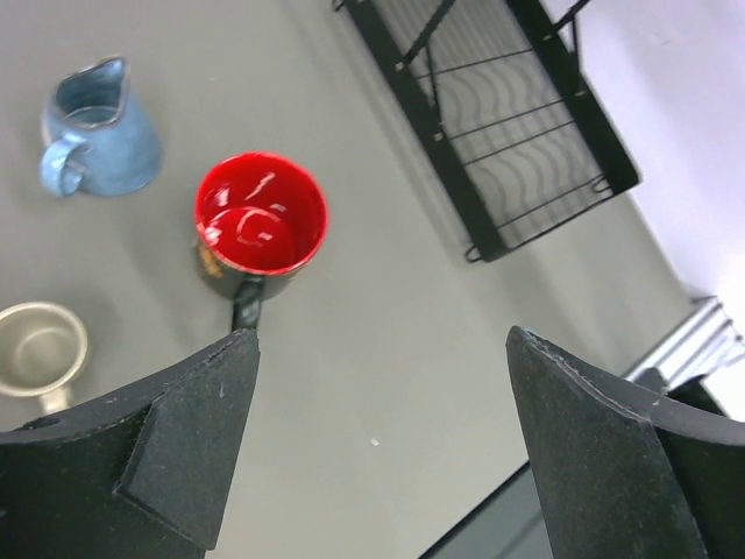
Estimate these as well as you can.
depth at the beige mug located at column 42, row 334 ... 0.371 m
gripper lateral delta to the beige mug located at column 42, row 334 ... 0.280 m to the left
